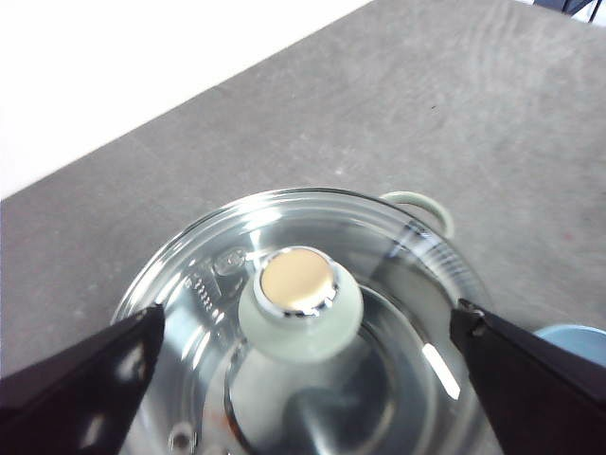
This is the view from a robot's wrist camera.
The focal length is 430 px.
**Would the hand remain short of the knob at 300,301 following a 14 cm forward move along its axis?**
no

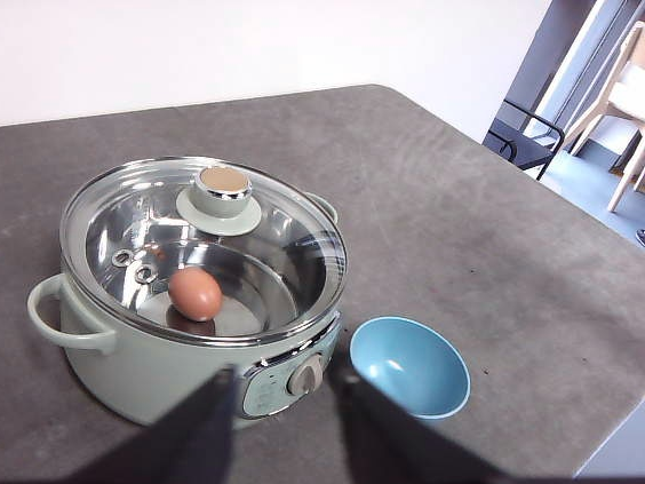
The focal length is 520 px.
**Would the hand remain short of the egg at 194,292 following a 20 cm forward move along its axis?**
yes

